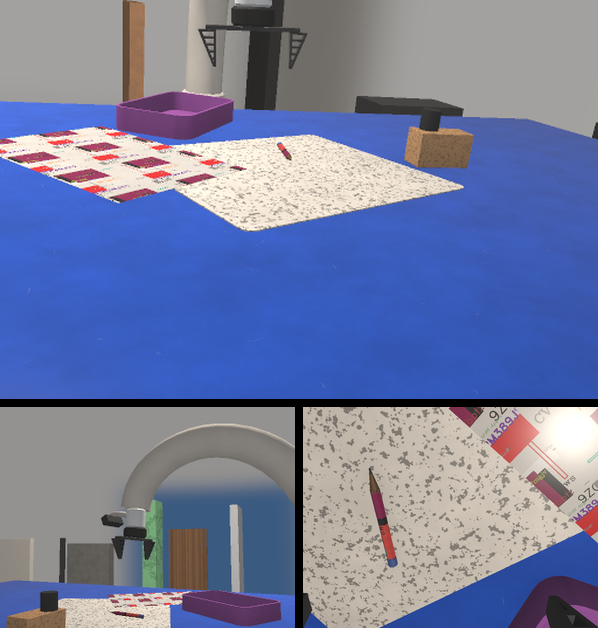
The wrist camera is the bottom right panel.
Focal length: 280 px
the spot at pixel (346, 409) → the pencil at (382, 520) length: 0.09 m.
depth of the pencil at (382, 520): 0.23 m.
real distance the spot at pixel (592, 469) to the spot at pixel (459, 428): 0.10 m.
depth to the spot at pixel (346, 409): 0.20 m.
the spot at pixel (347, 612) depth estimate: 0.30 m.
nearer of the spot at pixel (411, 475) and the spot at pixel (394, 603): The spot at pixel (411, 475).
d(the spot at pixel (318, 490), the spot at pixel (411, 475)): 0.08 m.
